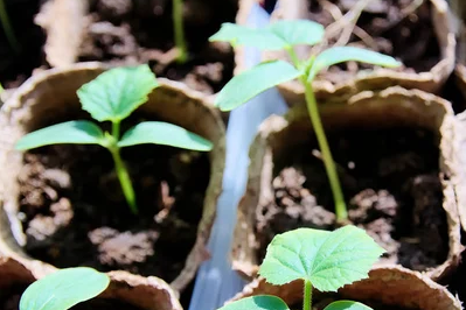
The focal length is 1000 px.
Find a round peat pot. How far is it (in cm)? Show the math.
Location: (368, 178)
Edges: (247, 188), (445, 171)
Apparent size = √((445 - 247)² + (188 - 171)²) = 199 px
Actual size ≈ 7.6 cm
Distance = focal length × actual size / apparent size = 1000 × 7.6 / 199 = 38.2 cm
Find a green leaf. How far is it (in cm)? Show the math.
Location: (320, 258)
Edges: (261, 265), (383, 252)
Apparent size = √((383 - 261)² + (265 - 252)²) = 123 px
Actual size ≈ 3.7 cm
Distance = focal length × actual size / apparent size = 1000 × 3.7 / 123 = 30.1 cm
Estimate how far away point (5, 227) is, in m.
0.364
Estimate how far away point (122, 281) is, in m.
0.338
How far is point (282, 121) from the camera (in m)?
0.380
